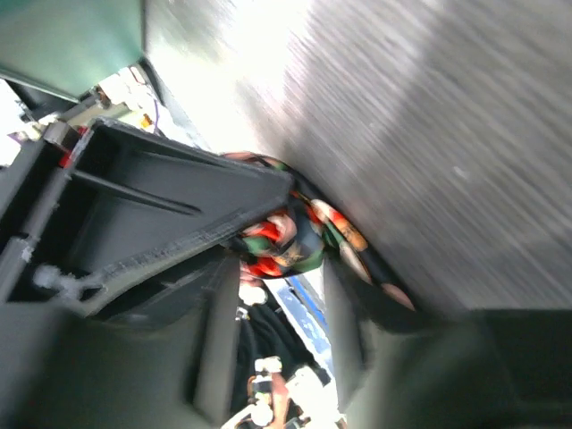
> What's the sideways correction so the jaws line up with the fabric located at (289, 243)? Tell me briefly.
3 mm to the right.
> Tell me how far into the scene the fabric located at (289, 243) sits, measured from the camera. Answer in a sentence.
I'd estimate 135 mm.
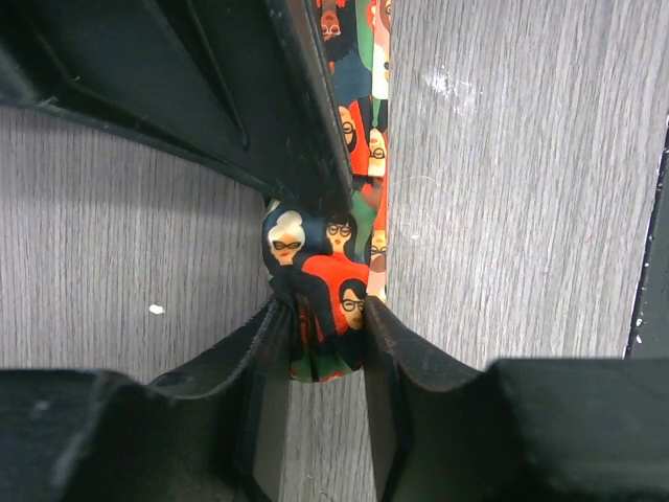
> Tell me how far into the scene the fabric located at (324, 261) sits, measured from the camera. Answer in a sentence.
I'd estimate 127 mm.
